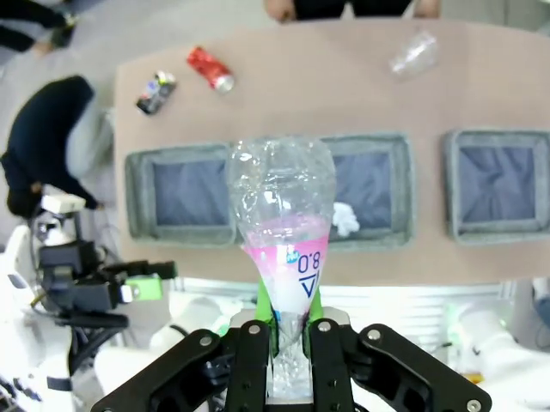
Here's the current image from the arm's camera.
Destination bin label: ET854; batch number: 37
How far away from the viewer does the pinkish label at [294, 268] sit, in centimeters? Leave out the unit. 11.0
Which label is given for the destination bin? ET854
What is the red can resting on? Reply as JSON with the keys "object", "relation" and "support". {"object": "red can", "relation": "on", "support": "table"}
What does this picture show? A robot gripper holds a clear plastic bottle with a pink and white label over a table with grey bins, a few drink containers and other robot parts nearby.
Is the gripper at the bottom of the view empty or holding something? Holding something
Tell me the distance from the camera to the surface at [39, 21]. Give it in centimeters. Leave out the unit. 168.4
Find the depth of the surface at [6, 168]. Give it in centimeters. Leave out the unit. 113.7
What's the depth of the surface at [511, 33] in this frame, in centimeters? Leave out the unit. 49.2
